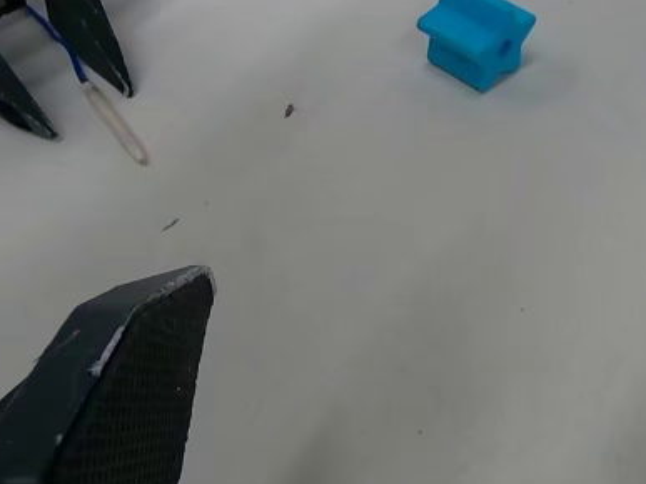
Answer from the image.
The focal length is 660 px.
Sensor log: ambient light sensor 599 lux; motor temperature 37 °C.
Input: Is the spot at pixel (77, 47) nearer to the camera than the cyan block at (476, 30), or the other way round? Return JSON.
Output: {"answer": "cyan block at (476, 30)"}
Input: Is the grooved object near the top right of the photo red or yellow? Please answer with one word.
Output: Blue.
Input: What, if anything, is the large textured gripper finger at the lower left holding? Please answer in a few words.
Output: Nothing that can be seen.
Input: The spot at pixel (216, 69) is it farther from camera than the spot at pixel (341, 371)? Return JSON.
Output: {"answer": true}
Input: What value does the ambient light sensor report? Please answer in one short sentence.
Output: The ambient light sensor reports 599 lux.
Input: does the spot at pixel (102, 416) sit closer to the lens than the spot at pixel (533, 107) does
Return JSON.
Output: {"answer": true}
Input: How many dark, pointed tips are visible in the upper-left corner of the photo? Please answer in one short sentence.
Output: There are two dark, pointed tips in the upper-left corner.
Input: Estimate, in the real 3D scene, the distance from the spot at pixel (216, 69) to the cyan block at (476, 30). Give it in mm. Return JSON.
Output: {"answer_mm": 103}
